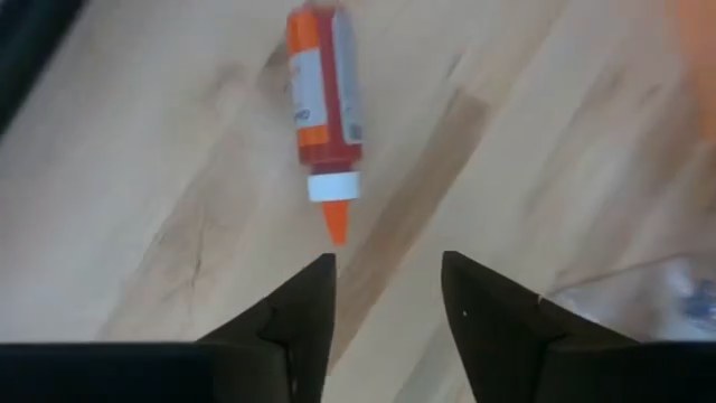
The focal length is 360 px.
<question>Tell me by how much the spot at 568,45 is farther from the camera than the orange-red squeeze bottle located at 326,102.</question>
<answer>4.9 centimeters</answer>
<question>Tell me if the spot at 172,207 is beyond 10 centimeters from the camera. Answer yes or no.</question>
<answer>yes</answer>
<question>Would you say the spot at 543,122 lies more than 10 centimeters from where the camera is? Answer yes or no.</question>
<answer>yes</answer>
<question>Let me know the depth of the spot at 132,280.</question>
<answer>21.0 centimeters</answer>
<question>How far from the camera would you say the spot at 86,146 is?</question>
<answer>20.1 centimeters</answer>
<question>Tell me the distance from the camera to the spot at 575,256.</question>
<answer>24.0 centimeters</answer>
